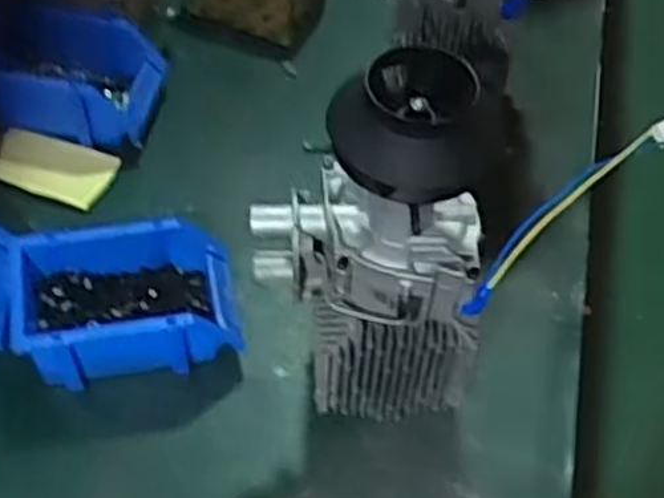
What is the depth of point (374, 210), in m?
0.601
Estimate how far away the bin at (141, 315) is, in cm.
78.7
